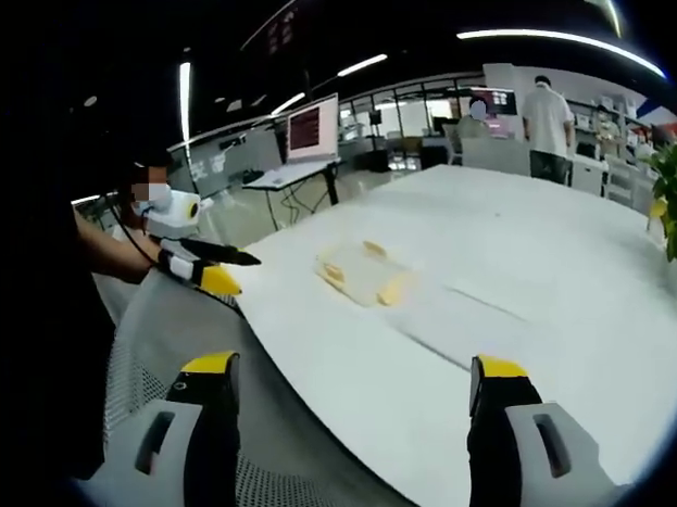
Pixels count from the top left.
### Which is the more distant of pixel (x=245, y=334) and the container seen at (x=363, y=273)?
It's the container seen at (x=363, y=273).

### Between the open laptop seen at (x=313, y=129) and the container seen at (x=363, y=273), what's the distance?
It comes to 65.5 cm.

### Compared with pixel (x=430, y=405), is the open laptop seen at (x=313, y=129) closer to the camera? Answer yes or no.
no

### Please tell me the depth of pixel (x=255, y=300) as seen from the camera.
It's roughly 40.3 cm from the lens.

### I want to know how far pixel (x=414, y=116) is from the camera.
Approximately 437.1 cm.

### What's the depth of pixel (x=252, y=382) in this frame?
About 25.2 cm from the camera.

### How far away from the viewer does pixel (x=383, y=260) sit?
Somewhere near 42.8 cm.

